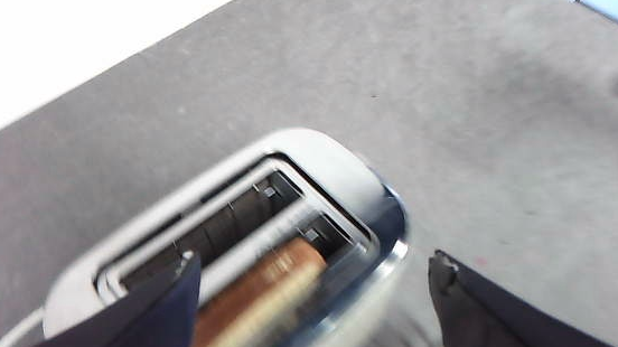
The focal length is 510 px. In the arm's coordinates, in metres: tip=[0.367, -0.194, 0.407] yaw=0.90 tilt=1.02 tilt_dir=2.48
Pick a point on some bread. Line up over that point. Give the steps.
Bread: pixel (256, 301)
Spot straight below the gripper: below the image
Offset right in the image: about -0.038 m
Offset up in the image: about 0.059 m
Image right, in the arm's axes = (cos(yaw), sin(yaw)) = (cos(0.90), sin(0.90)) = (0.622, 0.783)
Image up, in the arm's axes = (-sin(yaw), cos(yaw)) = (-0.783, 0.622)
Move = offset right * image right + offset up * image up = -0.038 * (0.622, 0.783) + 0.059 * (-0.783, 0.622) = (-0.070, 0.007) m
New position = tip + move = (0.367, -0.194) + (-0.070, 0.007) = (0.297, -0.187) m
Distance to move = sqrt((-0.070)^2 + 0.007^2) = 0.070 m
Lined up before moving (within 0.02 m)? 0.070 >= 0.02, so no
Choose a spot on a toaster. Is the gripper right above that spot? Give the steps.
Toaster: pixel (363, 188)
Spot straight below the gripper: below the image
Offset right in the image: about 0.033 m
Offset up in the image: about 0.166 m
Image right, in the arm's axes = (cos(yaw), sin(yaw)) = (cos(0.90), sin(0.90)) = (0.622, 0.783)
Image up, in the arm's axes = (-sin(yaw), cos(yaw)) = (-0.783, 0.622)
Move = offset right * image right + offset up * image up = 0.033 * (0.622, 0.783) + 0.166 * (-0.783, 0.622) = (-0.109, 0.129) m
New position = tip + move = (0.367, -0.194) + (-0.109, 0.129) = (0.258, -0.065) m
Distance to move = sqrt((-0.109)^2 + 0.129^2) = 0.169 m
Lined up (within 0.02 m)? 0.169 >= 0.02, so no
